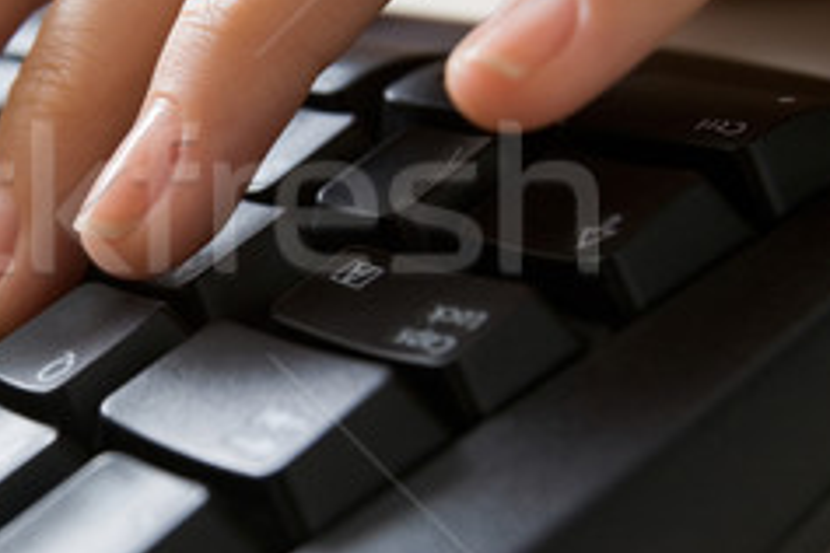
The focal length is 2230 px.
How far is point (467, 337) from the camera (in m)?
0.161
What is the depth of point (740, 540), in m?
0.156
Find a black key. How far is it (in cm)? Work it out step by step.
Position in the image: (274, 421)
Edges: (113, 393), (432, 449)
Apparent span = √((432 − 113)² + (449 − 393)²) = 324 px
Real span ≈ 2.3 cm
Distance = focal length × real span / apparent span = 2230 × 2.3 / 324 = 15.8 cm
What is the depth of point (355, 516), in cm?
15.5
